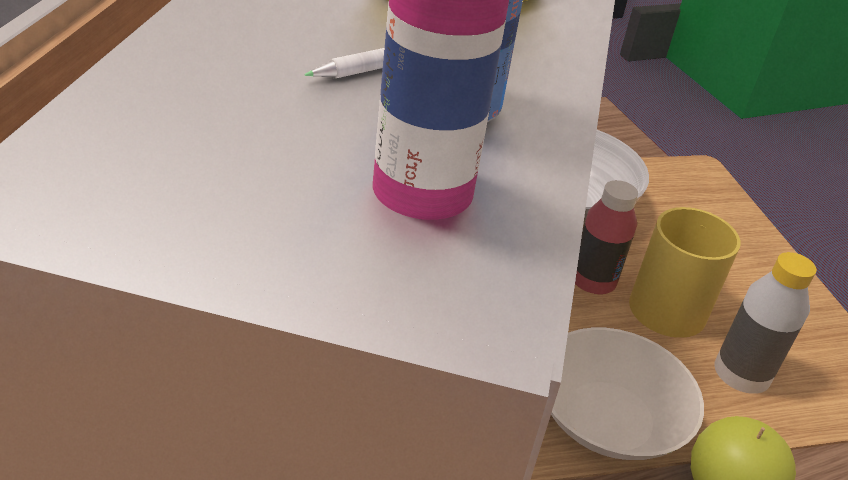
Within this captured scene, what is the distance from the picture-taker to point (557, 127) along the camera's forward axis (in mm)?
415

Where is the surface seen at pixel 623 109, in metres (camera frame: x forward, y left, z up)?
(3.027, -0.701, 0.459)

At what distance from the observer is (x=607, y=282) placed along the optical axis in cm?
80.9

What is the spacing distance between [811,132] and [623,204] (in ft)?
8.548

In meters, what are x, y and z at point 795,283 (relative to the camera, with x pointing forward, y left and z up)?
(0.672, -0.290, -0.034)

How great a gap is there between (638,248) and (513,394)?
628 mm

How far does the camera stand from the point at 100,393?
13.18 inches

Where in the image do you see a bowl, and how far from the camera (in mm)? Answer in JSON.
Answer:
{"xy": [626, 395], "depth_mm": 715}

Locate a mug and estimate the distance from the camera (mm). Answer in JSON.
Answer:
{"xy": [681, 276], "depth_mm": 741}

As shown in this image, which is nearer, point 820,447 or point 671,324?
point 820,447

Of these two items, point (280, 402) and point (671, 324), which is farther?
point (671, 324)

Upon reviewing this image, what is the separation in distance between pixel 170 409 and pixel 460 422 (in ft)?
0.377

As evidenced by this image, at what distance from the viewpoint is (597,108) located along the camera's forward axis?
434 millimetres

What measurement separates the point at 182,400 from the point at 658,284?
527 millimetres

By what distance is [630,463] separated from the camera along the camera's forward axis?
0.666m

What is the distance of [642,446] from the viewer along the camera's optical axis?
0.673 metres

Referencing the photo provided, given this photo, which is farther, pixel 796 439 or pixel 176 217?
pixel 796 439

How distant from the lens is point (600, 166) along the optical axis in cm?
95.1

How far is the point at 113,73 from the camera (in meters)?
0.408
